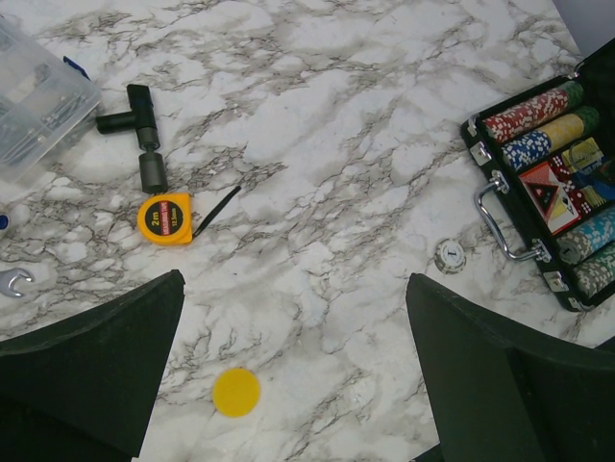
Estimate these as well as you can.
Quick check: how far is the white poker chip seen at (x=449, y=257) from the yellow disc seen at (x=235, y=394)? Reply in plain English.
The vector from the white poker chip seen at (x=449, y=257) to the yellow disc seen at (x=235, y=394) has a length of 306 millimetres.
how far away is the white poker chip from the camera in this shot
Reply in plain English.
Looking through the camera, the white poker chip is about 483 millimetres away.
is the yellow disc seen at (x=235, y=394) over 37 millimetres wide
Yes
